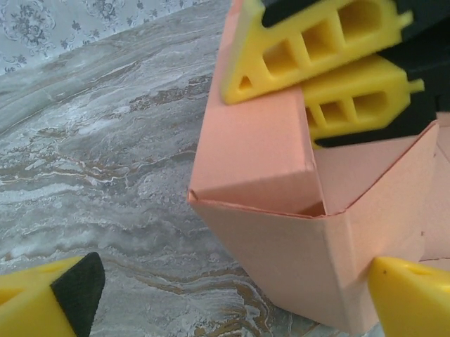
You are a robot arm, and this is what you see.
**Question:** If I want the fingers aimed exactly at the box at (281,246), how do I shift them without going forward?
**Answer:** The move is 1.5 centimeters right and 1.5 centimeters up.

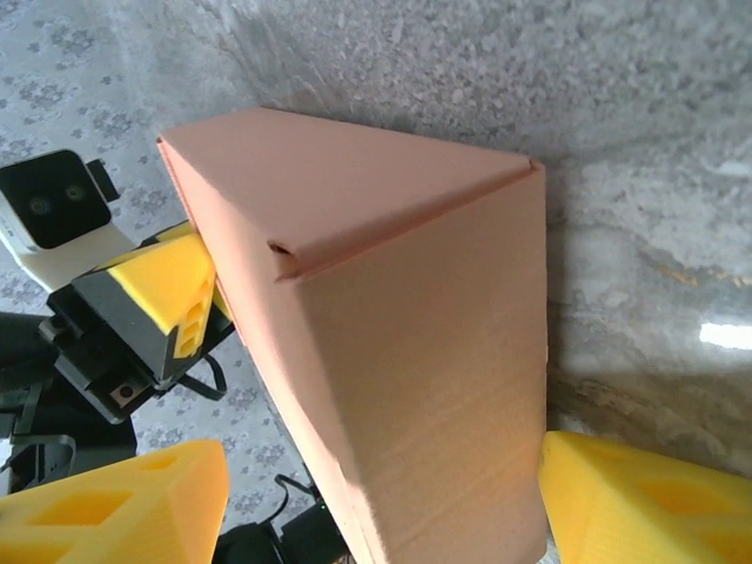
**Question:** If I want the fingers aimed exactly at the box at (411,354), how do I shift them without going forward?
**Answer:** The move is 0.4 centimeters right and 3.2 centimeters up.

